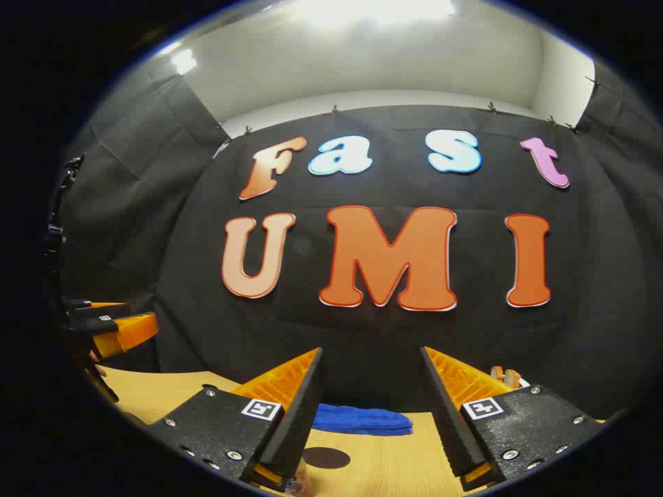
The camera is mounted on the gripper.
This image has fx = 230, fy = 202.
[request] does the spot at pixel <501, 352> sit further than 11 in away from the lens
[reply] Yes
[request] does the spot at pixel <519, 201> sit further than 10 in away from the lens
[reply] Yes
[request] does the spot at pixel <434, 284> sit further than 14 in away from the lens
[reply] Yes
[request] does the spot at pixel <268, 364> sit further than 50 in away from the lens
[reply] No
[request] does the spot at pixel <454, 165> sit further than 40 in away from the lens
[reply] No
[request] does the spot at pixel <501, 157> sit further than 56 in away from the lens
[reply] No
